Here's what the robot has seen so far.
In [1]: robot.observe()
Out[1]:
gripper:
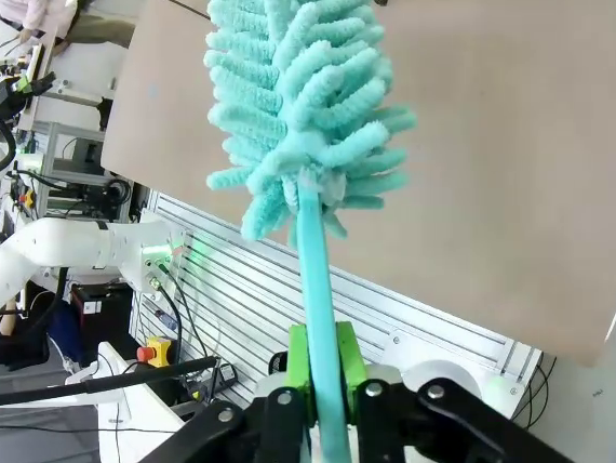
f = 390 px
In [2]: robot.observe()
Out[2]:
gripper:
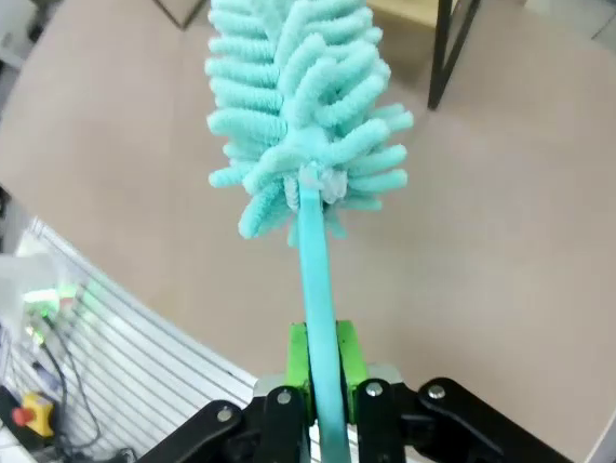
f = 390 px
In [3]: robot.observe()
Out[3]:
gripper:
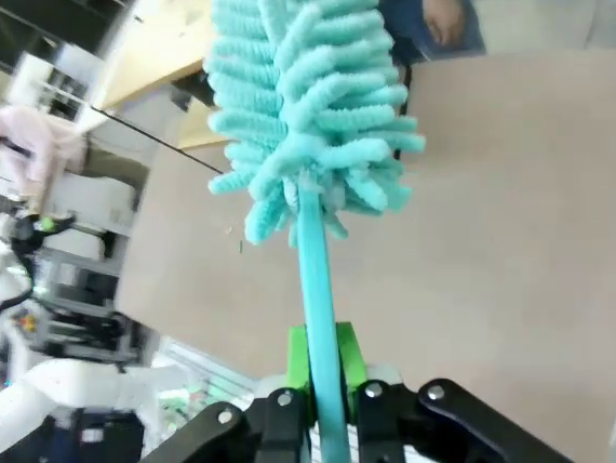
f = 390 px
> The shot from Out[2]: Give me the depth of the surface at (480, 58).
Depth: 16.1 inches.
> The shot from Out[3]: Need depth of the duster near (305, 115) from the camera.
4.9 inches.
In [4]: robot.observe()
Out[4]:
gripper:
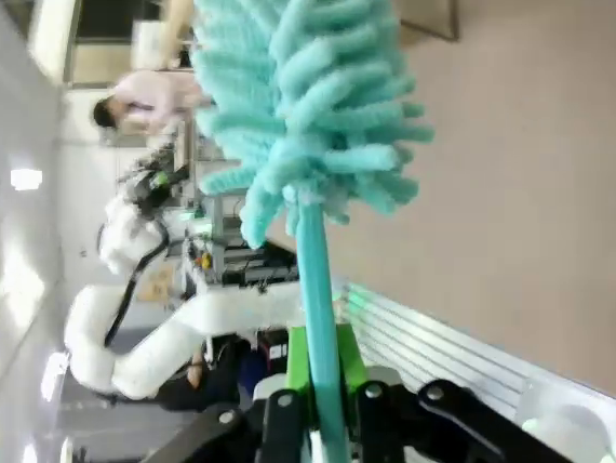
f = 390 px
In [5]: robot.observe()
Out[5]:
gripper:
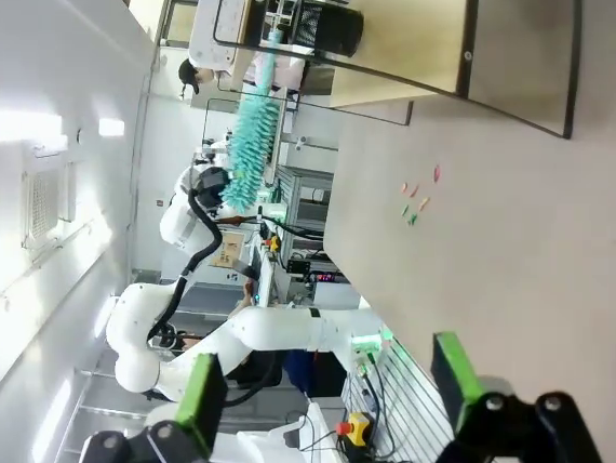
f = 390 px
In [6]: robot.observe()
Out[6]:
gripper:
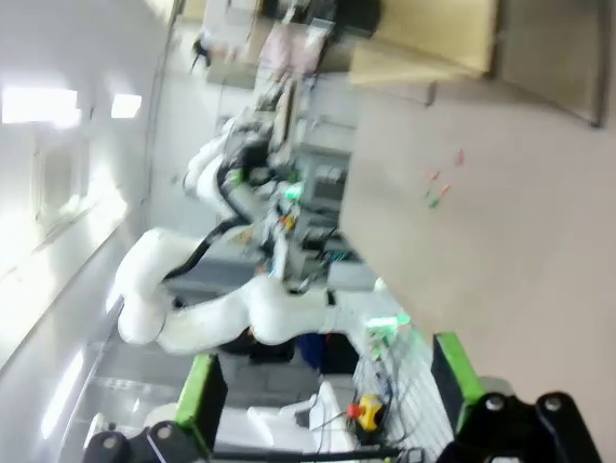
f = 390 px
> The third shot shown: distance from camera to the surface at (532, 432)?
Estimated at 15.3 inches.
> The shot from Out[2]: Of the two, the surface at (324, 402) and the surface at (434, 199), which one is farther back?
The surface at (434, 199) is more distant.
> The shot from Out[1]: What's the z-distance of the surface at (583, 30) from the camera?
12.8 inches from the camera.
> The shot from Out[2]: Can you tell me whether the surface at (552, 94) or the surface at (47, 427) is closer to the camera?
The surface at (552, 94) is closest.
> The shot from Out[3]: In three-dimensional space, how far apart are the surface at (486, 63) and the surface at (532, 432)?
That's roughly 21.8 inches.
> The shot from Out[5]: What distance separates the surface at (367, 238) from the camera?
Roughly 40.0 inches.
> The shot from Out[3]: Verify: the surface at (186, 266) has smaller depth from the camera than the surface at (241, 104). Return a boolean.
False
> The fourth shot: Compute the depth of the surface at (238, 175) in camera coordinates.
It's about 5.2 inches away.
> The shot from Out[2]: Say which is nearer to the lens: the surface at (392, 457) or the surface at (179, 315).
The surface at (392, 457), I think.
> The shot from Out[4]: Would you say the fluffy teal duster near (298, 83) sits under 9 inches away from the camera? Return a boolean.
True
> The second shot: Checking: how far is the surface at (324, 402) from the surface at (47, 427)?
It's about 32.3 inches.
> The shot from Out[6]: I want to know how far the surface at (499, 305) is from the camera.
20.2 inches.
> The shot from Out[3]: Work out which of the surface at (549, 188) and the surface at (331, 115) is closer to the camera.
The nearer one is the surface at (331, 115).
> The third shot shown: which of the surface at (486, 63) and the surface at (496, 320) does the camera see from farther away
That would be the surface at (486, 63).
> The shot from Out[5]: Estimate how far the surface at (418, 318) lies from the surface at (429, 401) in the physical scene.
My estimate is 7.2 inches.
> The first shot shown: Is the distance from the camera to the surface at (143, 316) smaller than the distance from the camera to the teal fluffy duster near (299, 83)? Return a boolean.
False
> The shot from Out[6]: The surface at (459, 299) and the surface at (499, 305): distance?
My estimate is 4.8 inches.
